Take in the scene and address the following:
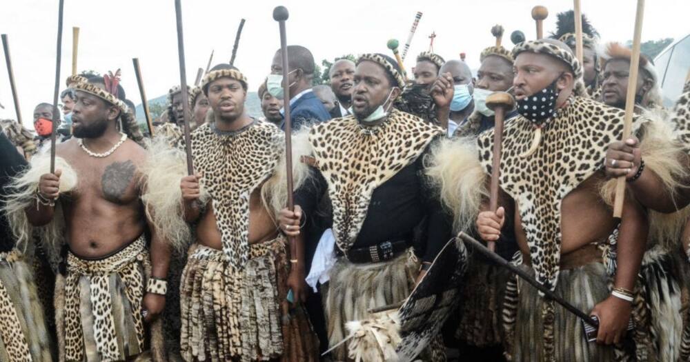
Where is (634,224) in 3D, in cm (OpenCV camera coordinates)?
(146, 22, 364)

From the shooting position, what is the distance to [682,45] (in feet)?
26.9

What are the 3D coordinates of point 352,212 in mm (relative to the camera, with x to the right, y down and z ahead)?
(45, 193, 4496)

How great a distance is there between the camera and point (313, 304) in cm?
526

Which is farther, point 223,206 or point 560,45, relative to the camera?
point 223,206

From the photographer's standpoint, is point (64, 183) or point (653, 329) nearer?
point (653, 329)

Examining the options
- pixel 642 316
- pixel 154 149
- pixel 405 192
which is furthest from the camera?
pixel 154 149

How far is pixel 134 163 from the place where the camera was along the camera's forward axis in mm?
5359

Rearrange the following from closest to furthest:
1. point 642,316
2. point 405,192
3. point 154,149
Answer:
point 642,316 → point 405,192 → point 154,149

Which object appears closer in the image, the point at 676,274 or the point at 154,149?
the point at 676,274

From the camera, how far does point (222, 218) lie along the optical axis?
16.4 feet

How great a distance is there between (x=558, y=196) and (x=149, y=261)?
120 inches

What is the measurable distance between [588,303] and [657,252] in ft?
1.64

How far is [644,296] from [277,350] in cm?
236

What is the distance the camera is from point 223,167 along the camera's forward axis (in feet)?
16.6

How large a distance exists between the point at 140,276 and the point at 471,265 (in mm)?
2398

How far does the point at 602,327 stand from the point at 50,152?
13.6 ft

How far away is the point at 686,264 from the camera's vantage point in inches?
149

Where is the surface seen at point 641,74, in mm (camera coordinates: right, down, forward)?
(1988, -713, 4840)

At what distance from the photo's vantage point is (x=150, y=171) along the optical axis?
207 inches

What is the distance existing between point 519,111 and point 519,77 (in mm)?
182

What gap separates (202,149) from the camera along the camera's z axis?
523cm

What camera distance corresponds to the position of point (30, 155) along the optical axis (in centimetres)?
668
